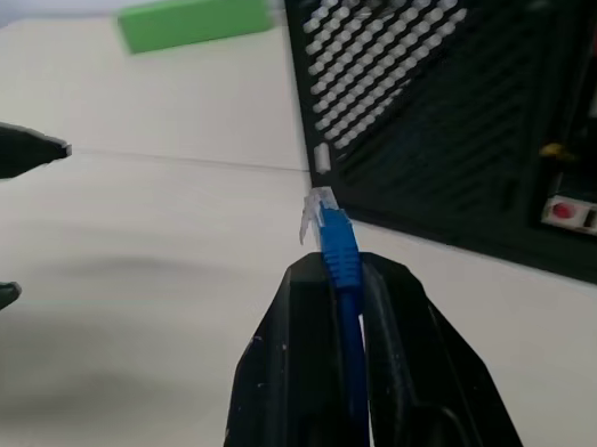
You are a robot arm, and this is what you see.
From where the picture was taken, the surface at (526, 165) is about 0.209 meters away.
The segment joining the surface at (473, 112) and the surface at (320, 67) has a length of 0.078 meters.
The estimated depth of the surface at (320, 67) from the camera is 0.230 meters.
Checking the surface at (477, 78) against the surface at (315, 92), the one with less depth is the surface at (477, 78).
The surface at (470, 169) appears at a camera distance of 0.224 meters.
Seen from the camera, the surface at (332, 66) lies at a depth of 0.227 meters.
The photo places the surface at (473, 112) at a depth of 0.205 meters.
